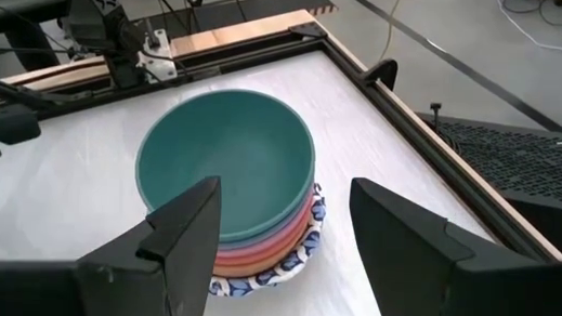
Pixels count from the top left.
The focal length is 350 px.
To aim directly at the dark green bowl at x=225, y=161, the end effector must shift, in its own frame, down.
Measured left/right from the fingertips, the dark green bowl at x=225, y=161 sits 37 mm left.
